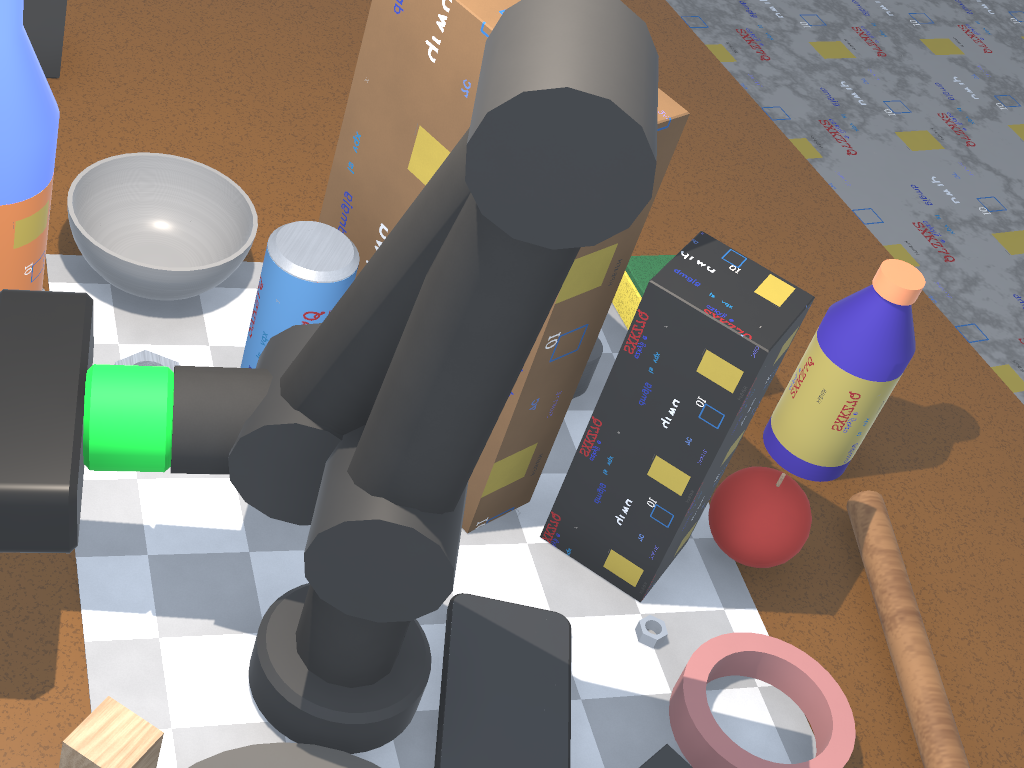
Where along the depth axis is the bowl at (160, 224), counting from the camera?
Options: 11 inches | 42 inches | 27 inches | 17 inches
42 inches
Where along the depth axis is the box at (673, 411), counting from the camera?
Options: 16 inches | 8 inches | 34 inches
34 inches
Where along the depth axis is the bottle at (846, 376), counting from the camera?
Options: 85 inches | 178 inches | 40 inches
40 inches
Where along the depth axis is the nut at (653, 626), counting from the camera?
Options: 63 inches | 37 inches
37 inches
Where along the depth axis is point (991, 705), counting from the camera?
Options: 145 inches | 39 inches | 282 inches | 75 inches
39 inches
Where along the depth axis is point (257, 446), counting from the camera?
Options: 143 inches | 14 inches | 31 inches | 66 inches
31 inches
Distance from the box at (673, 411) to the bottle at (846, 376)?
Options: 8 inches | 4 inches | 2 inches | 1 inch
8 inches
